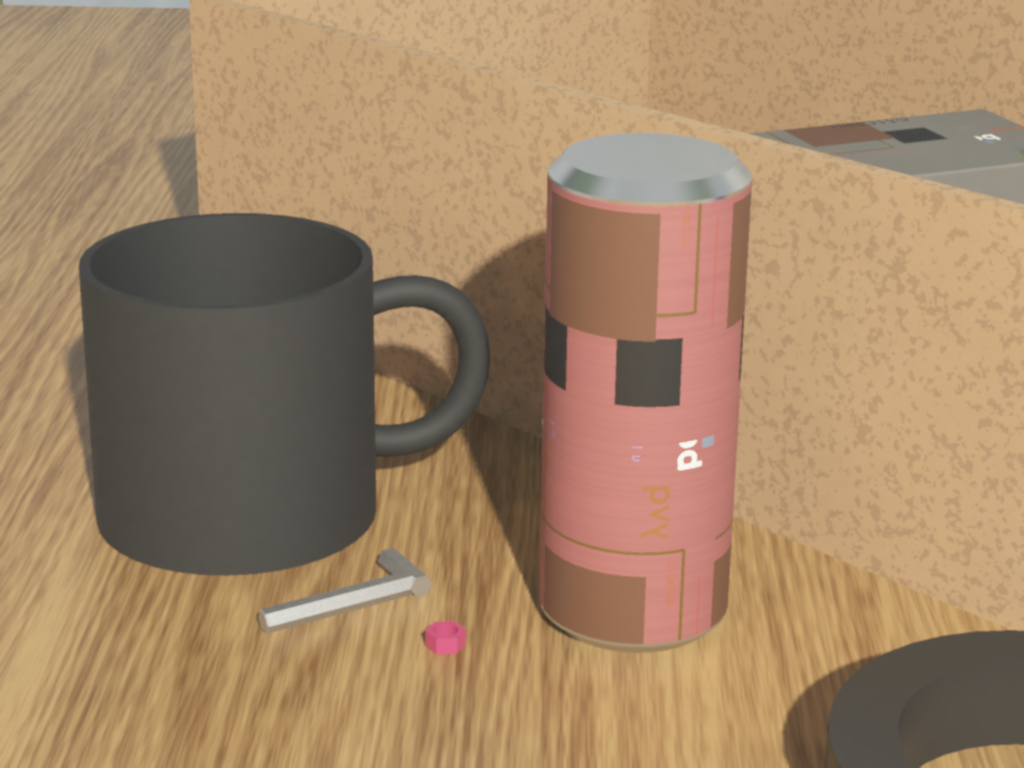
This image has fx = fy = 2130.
Estimate the camera's range to the mug at (248, 388). I need it in inches. No need to be exact. Tell me briefly.
Answer: The camera is 24 inches from the mug at (248, 388).
How far is the can at (641, 387) from me, looking through this camera (inches)? No need to be exact. Tell me briefly.
Answer: 22 inches, roughly.
How far does the hex key at (351, 595) lie from the point of view of this shot (inches)? No need to be exact. Tell me briefly.
Answer: Looks like 24 inches.
